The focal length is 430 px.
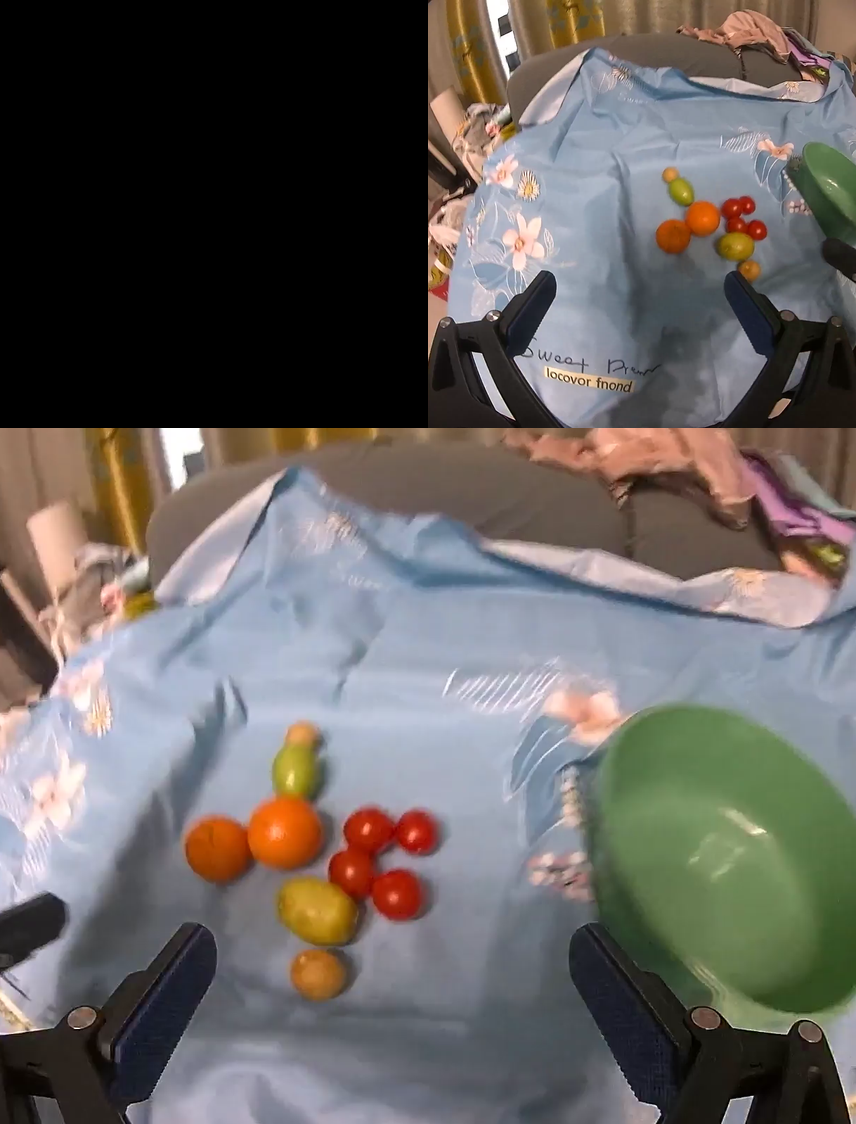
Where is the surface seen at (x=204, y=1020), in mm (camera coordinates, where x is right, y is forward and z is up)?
(-115, 177, -127)

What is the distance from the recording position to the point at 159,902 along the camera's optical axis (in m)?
0.231

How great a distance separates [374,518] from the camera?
480mm

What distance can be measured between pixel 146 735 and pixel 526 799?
1.054 feet

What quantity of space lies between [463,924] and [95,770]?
345 millimetres

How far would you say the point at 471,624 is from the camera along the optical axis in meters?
0.468

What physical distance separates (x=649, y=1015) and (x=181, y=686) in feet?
1.394

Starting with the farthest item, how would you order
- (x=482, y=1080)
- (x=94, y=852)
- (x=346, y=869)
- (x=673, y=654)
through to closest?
1. (x=673, y=654)
2. (x=94, y=852)
3. (x=346, y=869)
4. (x=482, y=1080)

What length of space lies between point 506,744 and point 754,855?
0.210m

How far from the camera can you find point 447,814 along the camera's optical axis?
0.285m

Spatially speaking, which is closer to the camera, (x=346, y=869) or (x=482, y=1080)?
(x=482, y=1080)

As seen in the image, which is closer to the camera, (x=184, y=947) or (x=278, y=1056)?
(x=184, y=947)

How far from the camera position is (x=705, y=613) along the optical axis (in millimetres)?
484

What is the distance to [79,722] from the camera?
1.153ft

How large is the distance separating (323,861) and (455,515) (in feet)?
1.604

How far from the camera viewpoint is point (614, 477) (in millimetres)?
466

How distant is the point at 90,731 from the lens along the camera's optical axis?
34.6 cm

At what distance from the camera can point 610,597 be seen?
525 mm

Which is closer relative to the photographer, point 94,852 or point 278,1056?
point 278,1056

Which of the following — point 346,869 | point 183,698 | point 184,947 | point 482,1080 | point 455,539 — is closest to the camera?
point 184,947

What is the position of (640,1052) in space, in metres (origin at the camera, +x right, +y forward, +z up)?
(0.043, 0.065, -0.053)

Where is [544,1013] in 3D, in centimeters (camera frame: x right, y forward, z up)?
(5.5, 17.2, -10.7)

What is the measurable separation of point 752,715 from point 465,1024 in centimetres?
43.4
